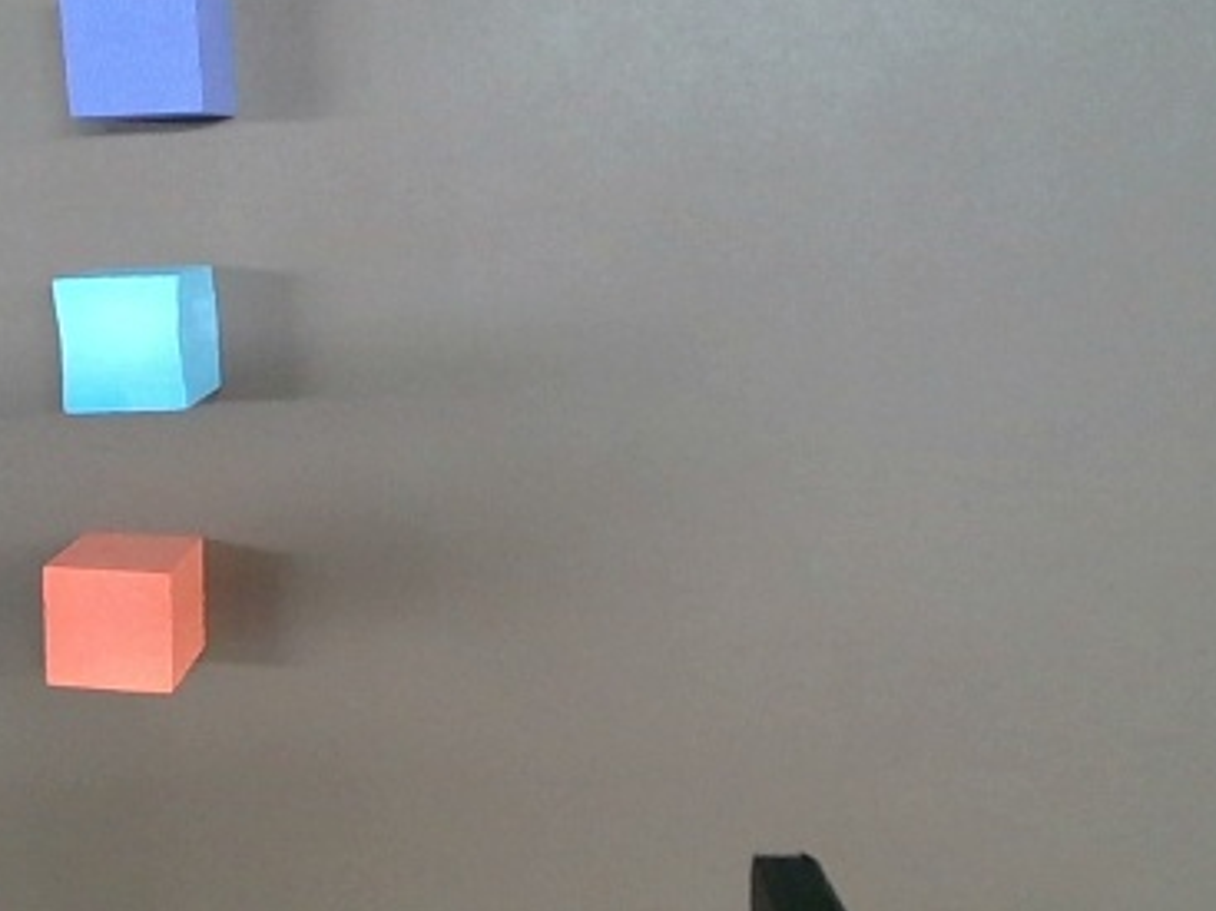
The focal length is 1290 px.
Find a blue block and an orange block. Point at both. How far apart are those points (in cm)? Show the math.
Blue block: at (144, 34), depth ≈ 55.1 cm
Orange block: at (124, 591), depth ≈ 60.3 cm
Gap across the image ≈ 24.8 cm
Depth gap = 60.3 - 55.1 = 5.2 cm
Total distance = sqrt(gap across the image^2 + depth gap^2) = sqrt(24.8^2 + 5.2^2) = 25.3 cm
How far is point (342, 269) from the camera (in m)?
0.623
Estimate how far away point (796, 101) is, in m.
0.591
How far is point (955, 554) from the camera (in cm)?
62.8
